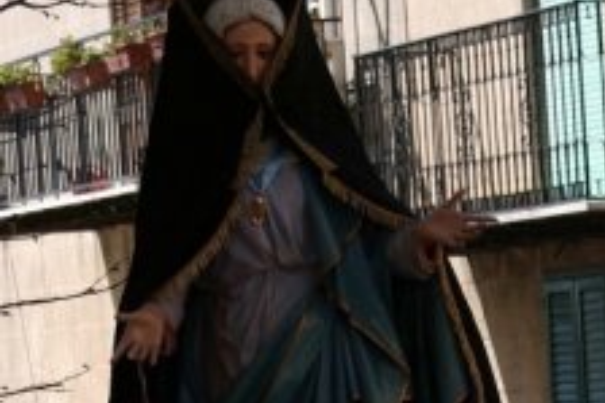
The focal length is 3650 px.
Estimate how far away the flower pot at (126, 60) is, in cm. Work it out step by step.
Edge pixels: (104, 60), (153, 54)
True span ~ 34.8 cm
Span in the image = sqrt((153 - 104)**2 + (60 - 54)**2) = 49 px
Depth = focal length * true span / span in the image = 3650 * 34.8 / 49 = 2592.2 cm
